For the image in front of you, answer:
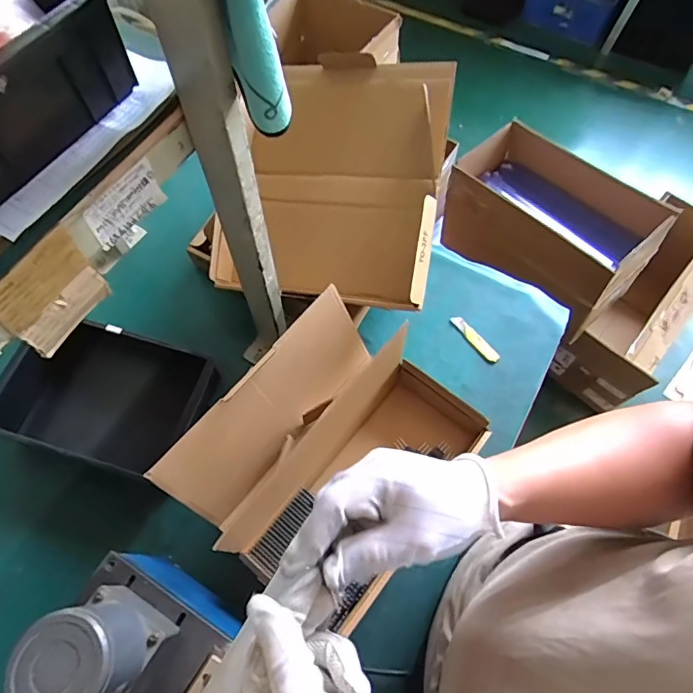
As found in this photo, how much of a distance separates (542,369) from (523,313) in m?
0.117

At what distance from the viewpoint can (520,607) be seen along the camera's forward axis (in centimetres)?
37.2

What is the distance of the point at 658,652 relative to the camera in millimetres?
241

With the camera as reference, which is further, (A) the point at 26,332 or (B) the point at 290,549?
(A) the point at 26,332

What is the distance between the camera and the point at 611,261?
45.96 inches

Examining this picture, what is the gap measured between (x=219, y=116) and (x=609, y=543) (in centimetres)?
49.3

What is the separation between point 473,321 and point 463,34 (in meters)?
2.184

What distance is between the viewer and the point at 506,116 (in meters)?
2.211

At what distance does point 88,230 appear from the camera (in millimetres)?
402

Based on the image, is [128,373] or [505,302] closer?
[128,373]

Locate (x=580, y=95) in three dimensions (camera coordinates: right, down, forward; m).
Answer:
(1.105, -1.182, 2.234)

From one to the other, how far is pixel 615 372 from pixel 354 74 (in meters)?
1.095

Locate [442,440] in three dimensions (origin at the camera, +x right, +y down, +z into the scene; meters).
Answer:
(0.139, 0.136, 0.683)

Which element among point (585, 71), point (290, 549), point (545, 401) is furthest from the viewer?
point (585, 71)

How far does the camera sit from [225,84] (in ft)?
1.268

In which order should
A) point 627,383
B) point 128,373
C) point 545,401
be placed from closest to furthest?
point 128,373 → point 627,383 → point 545,401

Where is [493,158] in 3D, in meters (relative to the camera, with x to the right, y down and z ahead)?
(0.415, -0.532, 1.337)

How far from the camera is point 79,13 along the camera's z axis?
1.111 feet

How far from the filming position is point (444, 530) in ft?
0.993

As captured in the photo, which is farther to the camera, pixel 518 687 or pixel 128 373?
pixel 128 373

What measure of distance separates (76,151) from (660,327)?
1578mm

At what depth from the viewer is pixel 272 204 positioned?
2.507 feet

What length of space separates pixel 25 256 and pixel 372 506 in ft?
1.036
